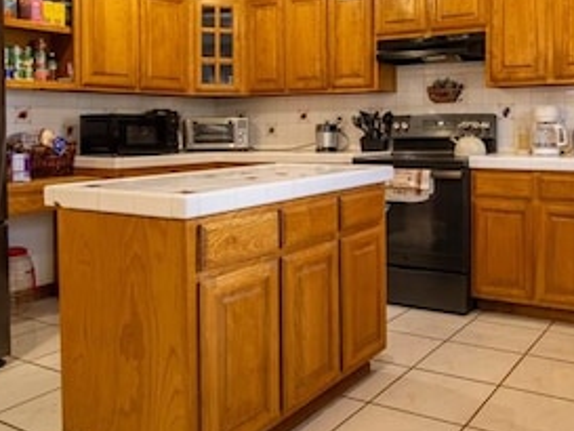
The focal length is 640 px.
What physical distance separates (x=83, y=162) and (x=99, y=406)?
7.91 feet

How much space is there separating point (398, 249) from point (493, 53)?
52.8 inches

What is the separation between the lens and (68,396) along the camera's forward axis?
223 cm

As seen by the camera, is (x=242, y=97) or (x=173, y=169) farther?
(x=242, y=97)

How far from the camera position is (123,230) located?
1.99 metres

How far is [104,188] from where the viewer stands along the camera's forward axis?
2081 millimetres

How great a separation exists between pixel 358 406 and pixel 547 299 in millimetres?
1484

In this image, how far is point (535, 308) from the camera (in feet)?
11.7

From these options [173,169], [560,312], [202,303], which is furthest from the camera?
[173,169]

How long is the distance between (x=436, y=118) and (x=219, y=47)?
69.4 inches

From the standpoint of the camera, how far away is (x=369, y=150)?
4.45m

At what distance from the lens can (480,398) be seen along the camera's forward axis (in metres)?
2.58

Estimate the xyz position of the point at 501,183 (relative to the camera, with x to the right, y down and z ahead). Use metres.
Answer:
(1.23, -0.18, 3.53)

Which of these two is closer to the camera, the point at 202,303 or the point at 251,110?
the point at 202,303

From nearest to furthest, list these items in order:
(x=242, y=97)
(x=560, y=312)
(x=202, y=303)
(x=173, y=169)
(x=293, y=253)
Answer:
(x=202, y=303) → (x=293, y=253) → (x=560, y=312) → (x=173, y=169) → (x=242, y=97)

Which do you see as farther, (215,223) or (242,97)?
(242,97)

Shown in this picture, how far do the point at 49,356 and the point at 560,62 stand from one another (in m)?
3.19

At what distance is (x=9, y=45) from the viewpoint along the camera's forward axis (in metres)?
3.98

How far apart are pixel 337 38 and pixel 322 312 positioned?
2539 millimetres

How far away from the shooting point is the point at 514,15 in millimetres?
3652

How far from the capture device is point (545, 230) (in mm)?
3423

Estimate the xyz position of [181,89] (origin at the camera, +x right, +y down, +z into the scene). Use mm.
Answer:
(-763, -947, 4722)

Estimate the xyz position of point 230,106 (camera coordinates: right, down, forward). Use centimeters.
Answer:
(-47, -95, 546)
